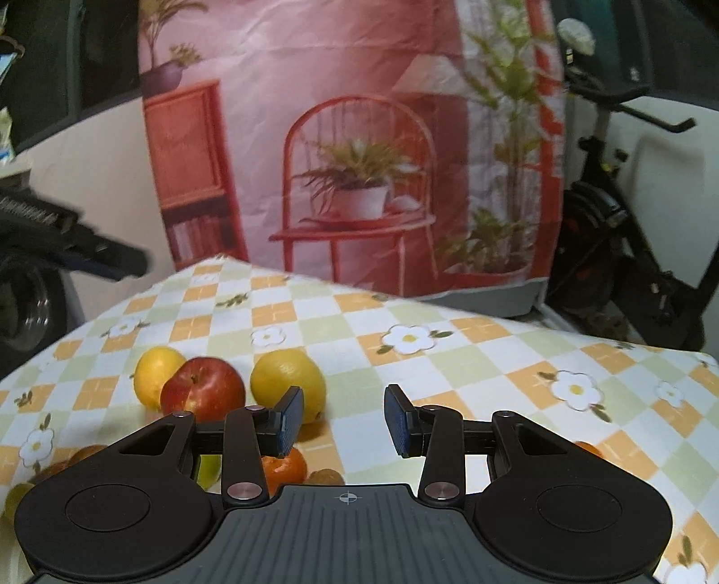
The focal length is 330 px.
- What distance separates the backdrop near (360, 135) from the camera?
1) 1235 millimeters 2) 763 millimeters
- 2)
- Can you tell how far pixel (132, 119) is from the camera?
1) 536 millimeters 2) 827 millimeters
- 2)
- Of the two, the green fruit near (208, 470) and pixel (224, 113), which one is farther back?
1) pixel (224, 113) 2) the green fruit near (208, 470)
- 1)
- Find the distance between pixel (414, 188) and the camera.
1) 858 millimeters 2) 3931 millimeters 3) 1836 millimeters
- 1)
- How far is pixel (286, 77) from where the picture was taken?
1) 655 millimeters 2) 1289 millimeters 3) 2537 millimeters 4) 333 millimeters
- 1)
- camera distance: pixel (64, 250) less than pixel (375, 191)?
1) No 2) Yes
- 2)
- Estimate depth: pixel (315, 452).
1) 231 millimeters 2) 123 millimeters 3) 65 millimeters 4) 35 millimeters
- 1)
